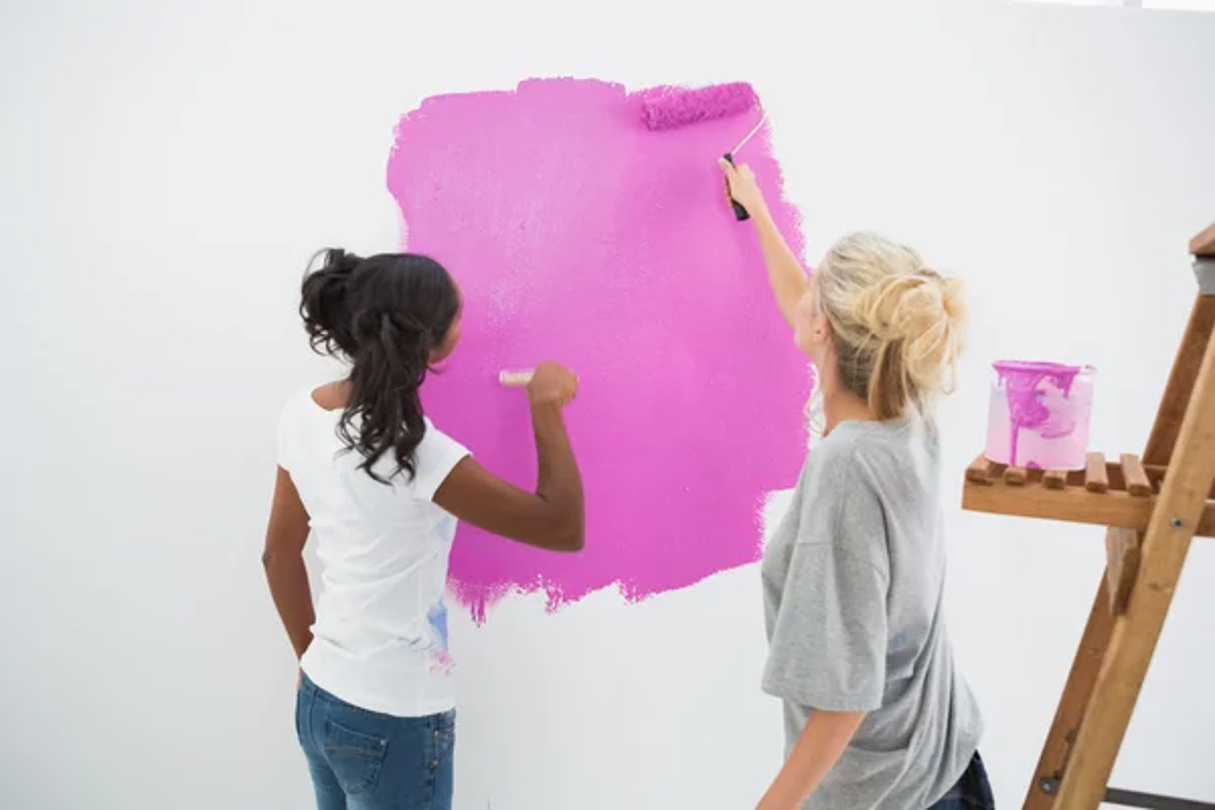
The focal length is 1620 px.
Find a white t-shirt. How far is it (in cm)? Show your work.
Position in the image: (375, 568)
Opposite edges: (310, 389), (403, 713)
Apparent size = sqrt((403 - 310)**2 + (713 - 389)**2) = 337 px
Actual size ~ 60.8 cm
Distance from the camera = focal length * actual size / apparent size = 1620 * 60.8 / 337 = 292.3 cm
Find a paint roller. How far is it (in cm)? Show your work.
Position in the image: (705, 112)
Opposite edges: (655, 96), (750, 138)
Apparent size = sqrt((750 - 655)**2 + (138 - 96)**2) = 104 px
Actual size ~ 20.4 cm
Distance from the camera = focal length * actual size / apparent size = 1620 * 20.4 / 104 = 317.8 cm
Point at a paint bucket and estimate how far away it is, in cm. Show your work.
Position in the image: (1039, 414)
Opposite edges: (1021, 466), (1058, 363)
Apparent size = sqrt((1058 - 1021)**2 + (466 - 363)**2) = 109 px
Actual size ~ 17.3 cm
Distance from the camera = focal length * actual size / apparent size = 1620 * 17.3 / 109 = 257.1 cm
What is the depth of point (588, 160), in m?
3.204
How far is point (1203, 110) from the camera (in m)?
3.112
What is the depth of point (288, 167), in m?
3.276
